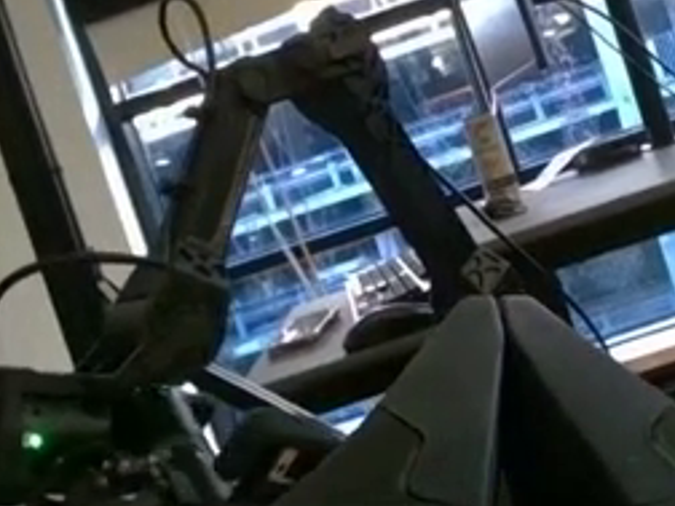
Q: In this picture, how far from the camera is the spot at pixel (574, 220)? In inches, please. Leave out the unit.
A: 43.7
Q: Tell me the distance from the viewpoint to the spot at pixel (175, 338). In inches, please. Leave out the unit.
A: 21.3
Q: how far away is the spot at pixel (566, 127) from the camera in this shot
In inches, please. Leave out the unit.
A: 131.9
Q: Compare the depth of the spot at pixel (215, 258) and the spot at pixel (365, 100); which is closer to the camera?
A: spot at pixel (215, 258)
Q: Please tell me the depth of the spot at pixel (151, 116) as seen from the camera. In inches, please. Leave out the unit.
A: 143.8
Q: How far does the spot at pixel (151, 116) sit from the spot at pixel (175, 338)? In inches, please. Leave out the unit.
A: 127.6
Q: How far are the spot at pixel (215, 258) and the spot at pixel (566, 127) from each other? In inches, please. Leave out the unit.
A: 117.8
